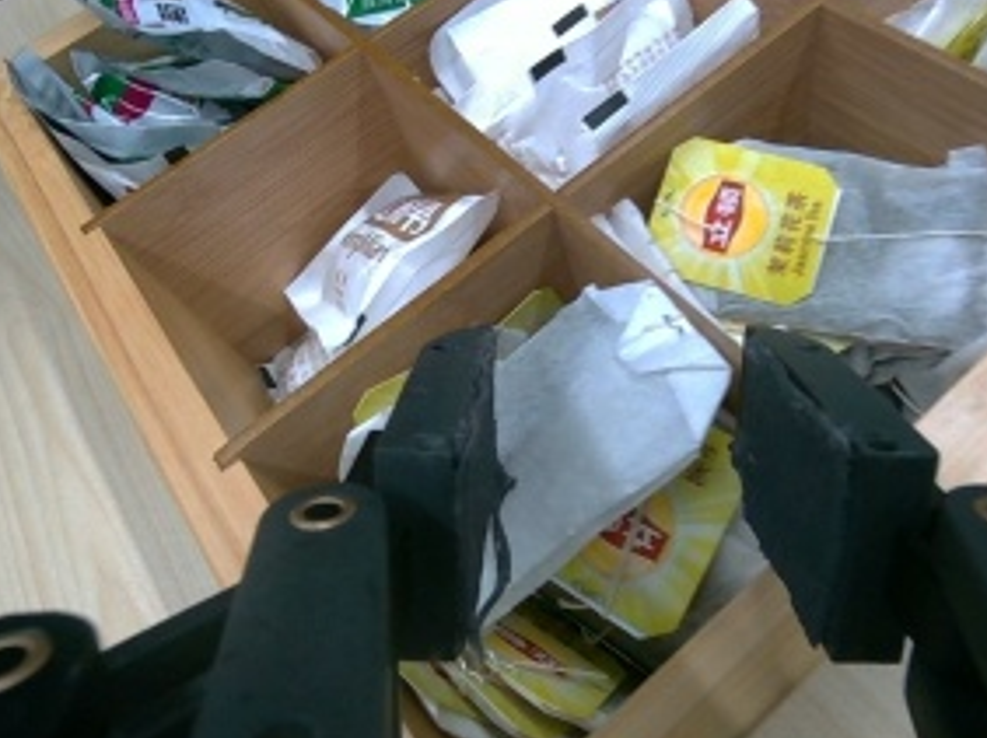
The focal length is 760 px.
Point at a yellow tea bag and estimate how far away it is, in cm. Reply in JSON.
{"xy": [747, 201], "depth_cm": 14.1}
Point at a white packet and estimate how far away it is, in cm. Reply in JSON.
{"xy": [411, 232], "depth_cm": 15.9}
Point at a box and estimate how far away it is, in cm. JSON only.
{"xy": [180, 257], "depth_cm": 17.1}
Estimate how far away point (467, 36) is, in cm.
17.5
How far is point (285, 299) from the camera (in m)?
0.198
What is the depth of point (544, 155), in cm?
15.8
